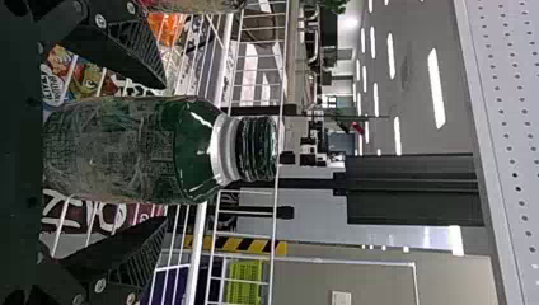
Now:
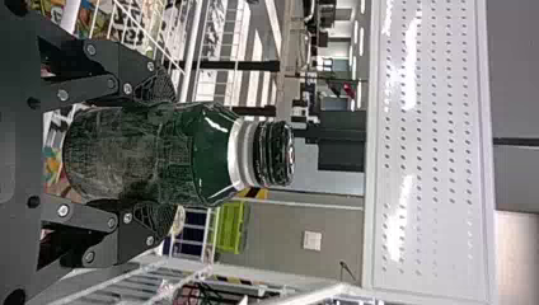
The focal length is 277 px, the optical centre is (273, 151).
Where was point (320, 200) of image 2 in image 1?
[348, 253]
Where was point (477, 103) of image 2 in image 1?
out of view
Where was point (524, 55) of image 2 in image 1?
out of view
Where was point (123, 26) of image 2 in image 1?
[128, 84]
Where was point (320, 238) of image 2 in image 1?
[351, 299]
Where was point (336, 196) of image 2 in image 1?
[365, 247]
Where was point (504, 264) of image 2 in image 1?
out of view
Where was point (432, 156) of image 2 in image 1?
out of view
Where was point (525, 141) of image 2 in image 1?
out of view
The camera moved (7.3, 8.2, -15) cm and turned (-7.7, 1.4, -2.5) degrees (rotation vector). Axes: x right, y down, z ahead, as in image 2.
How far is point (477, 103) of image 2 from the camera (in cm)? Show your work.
In image 1: out of view, so can't triangulate
Estimated depth ≈ 45.0 cm
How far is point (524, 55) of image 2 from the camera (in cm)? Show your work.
In image 1: out of view, so can't triangulate
Estimated depth ≈ 230.2 cm
